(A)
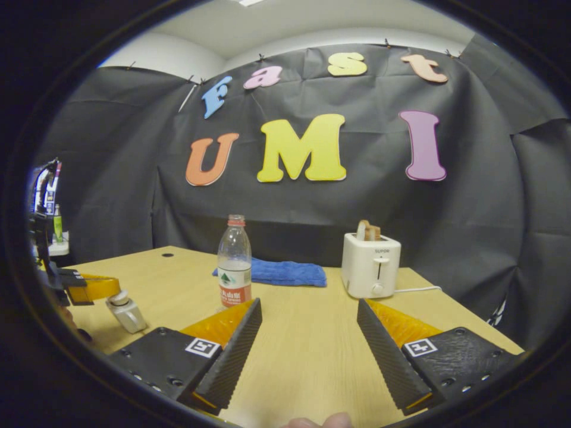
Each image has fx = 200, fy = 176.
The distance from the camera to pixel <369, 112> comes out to 612 mm.
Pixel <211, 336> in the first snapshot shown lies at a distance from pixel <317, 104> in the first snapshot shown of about 918 mm.
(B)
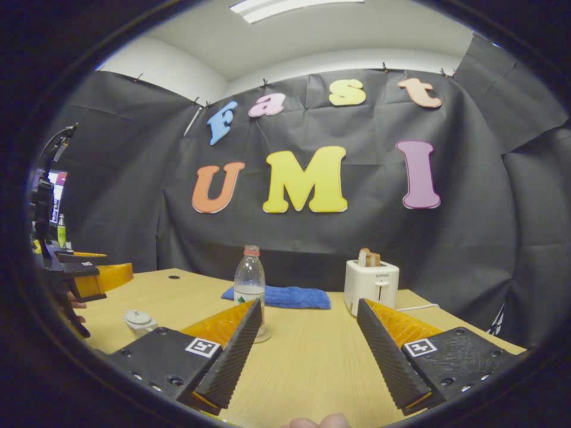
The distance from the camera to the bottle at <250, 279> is 340 mm.
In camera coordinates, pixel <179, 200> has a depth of 1070 mm.
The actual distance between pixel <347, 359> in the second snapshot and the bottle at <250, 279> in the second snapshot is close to 263 mm.
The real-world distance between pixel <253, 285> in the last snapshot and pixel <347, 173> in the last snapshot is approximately 598 mm.
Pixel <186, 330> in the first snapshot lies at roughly 82 mm from the camera.
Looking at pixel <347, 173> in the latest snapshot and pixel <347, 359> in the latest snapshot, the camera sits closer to pixel <347, 359> in the latest snapshot.
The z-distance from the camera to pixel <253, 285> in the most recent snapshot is 338 mm.
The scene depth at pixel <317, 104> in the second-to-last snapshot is 716 mm.
